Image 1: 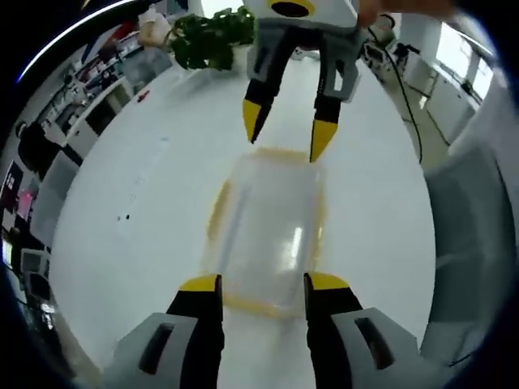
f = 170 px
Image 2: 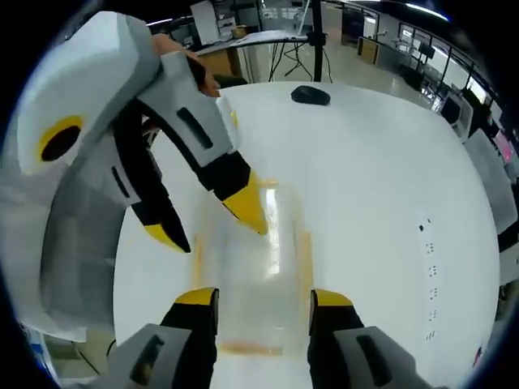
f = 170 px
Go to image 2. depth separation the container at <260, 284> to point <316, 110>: 5.7 in
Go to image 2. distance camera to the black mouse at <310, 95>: 14.2 in
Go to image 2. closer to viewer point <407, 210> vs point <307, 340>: point <307, 340>
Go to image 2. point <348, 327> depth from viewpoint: 2.2 in
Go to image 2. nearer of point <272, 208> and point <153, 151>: point <272, 208>
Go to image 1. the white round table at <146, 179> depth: 12.2 in
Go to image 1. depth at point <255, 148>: 12.1 in
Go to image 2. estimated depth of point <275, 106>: 14.8 in
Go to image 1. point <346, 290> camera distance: 2.9 in
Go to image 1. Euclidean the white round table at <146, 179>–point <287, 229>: 12.2 in
